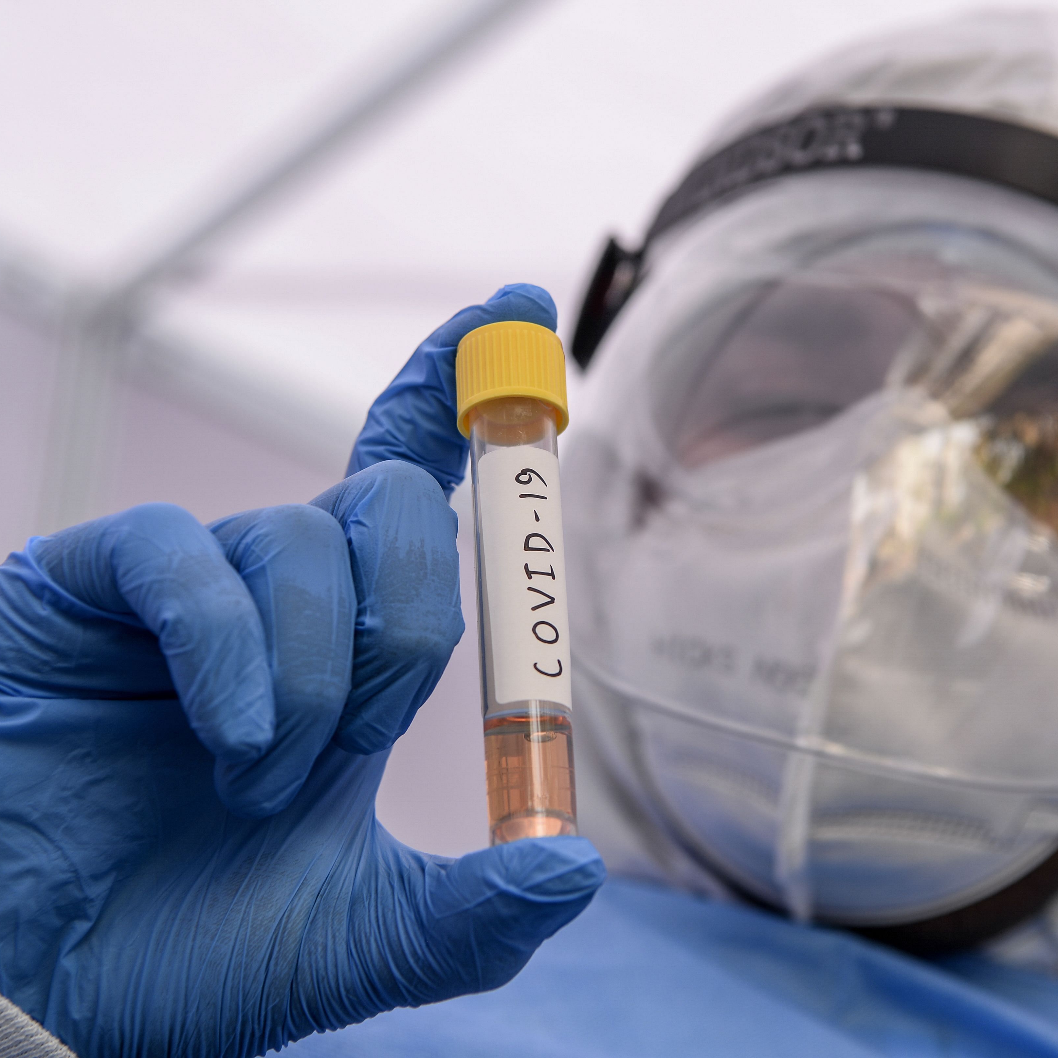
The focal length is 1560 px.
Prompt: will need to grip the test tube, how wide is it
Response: Something like 14 mm.

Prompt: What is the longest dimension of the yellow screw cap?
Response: My estimate is 19 mm.

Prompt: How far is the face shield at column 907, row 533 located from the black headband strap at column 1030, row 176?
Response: 105 mm

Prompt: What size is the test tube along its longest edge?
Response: Estimated 88 mm.

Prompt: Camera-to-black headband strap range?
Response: About 419 mm.

